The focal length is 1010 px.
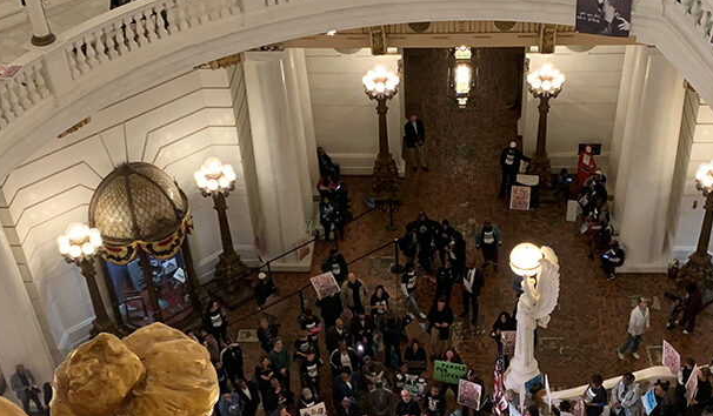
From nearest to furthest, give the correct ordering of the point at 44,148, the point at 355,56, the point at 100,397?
the point at 100,397 → the point at 44,148 → the point at 355,56

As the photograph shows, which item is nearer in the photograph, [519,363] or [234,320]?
[519,363]

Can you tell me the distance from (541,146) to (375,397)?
9.56m

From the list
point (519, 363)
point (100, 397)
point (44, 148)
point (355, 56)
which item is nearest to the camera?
point (100, 397)

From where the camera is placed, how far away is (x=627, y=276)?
22.3m

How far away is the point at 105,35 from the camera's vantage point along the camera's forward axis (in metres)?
16.9

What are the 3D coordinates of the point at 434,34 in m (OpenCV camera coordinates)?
(1.64, -3.61, 21.22)

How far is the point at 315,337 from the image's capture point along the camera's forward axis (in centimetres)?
1952

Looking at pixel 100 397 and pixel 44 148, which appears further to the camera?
pixel 44 148

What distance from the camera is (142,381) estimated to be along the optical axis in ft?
7.42

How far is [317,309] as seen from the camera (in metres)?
21.8

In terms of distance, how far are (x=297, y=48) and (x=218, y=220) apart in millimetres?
4290

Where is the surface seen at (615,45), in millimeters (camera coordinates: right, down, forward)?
(5992, -3755, 23289)

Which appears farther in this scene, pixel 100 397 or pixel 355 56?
pixel 355 56

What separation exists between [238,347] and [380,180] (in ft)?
25.7

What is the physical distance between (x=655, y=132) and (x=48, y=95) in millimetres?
12262

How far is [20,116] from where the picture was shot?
15783 mm

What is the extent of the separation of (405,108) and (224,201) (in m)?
7.17

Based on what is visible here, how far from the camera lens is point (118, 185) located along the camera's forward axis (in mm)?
20377

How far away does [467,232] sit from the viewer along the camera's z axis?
76.9 feet

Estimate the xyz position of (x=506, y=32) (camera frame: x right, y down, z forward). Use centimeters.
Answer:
(313, -365, 2111)

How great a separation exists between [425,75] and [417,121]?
164 inches

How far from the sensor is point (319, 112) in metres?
25.5
